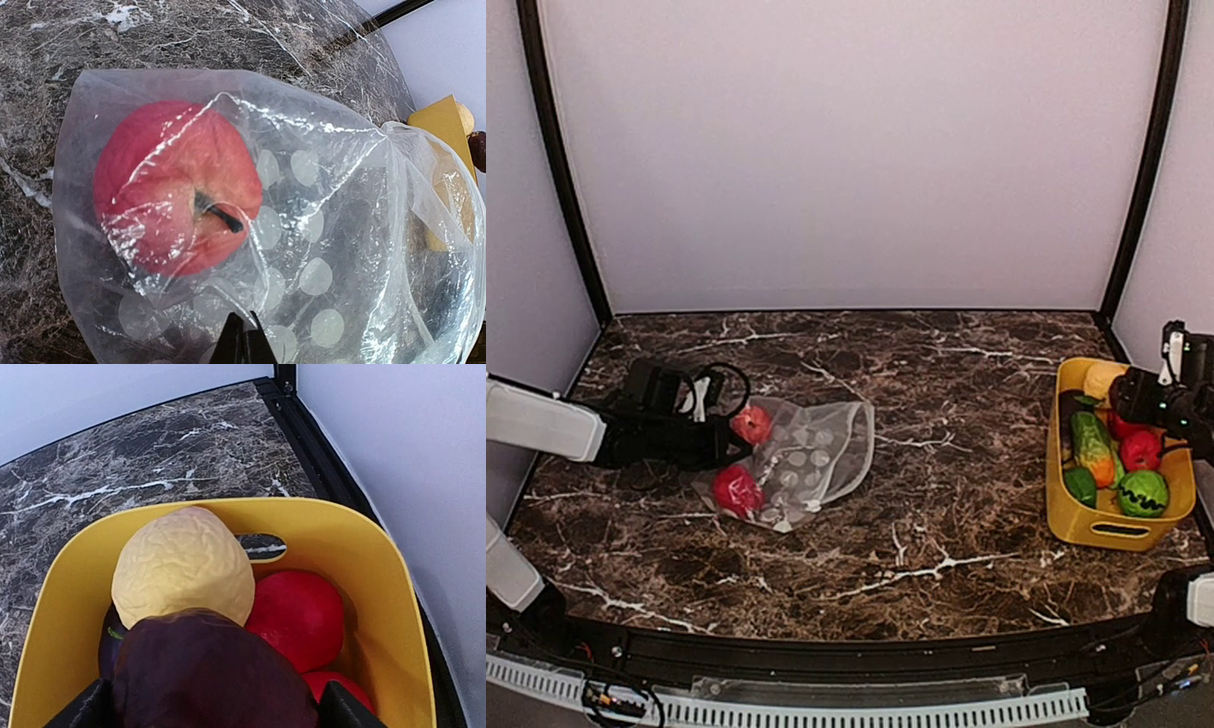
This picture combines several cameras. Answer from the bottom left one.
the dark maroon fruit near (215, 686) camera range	7 cm
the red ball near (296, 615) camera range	19 cm
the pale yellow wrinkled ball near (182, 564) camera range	14 cm
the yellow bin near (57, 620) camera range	17 cm
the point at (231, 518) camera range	19 cm
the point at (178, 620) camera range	9 cm
